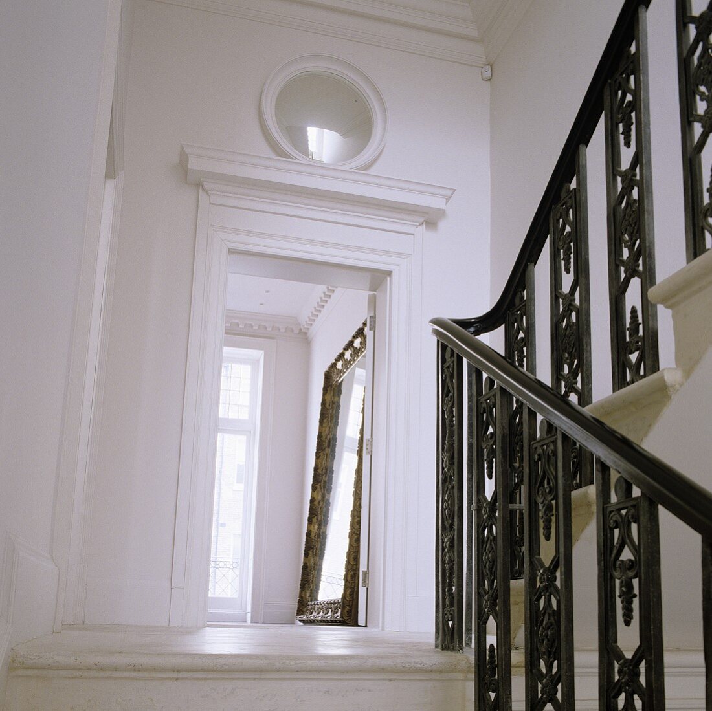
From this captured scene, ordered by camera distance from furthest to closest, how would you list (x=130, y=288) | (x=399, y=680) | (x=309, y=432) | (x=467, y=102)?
(x=309, y=432) > (x=467, y=102) > (x=130, y=288) > (x=399, y=680)

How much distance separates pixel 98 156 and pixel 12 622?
1669mm

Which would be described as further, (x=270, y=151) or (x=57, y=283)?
(x=270, y=151)

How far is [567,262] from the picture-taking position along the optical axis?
2662 mm

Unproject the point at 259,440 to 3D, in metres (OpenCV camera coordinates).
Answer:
(-1.07, 0.95, 9.34)

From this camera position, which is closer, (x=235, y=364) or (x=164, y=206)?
(x=164, y=206)

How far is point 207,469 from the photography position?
4.43 meters

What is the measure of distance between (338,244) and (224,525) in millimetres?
5333

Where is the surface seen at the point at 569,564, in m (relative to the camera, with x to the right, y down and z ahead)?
(0.46, 0.45, 1.80)

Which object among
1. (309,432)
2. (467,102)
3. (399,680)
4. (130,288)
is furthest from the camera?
(309,432)

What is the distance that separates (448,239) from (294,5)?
5.57 ft

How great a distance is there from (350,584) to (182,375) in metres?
2.56

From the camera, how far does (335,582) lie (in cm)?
737

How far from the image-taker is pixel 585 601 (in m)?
2.89

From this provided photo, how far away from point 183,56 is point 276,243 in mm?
1223

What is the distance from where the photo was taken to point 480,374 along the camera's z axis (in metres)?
2.51

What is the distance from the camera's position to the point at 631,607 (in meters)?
1.59

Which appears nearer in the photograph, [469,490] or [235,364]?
[469,490]

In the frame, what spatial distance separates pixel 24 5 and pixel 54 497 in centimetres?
151

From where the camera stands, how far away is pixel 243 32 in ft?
16.4

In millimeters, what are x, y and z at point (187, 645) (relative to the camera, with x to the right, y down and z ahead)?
(-486, 838, 2426)

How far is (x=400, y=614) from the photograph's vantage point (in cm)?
452

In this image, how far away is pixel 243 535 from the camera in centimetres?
934
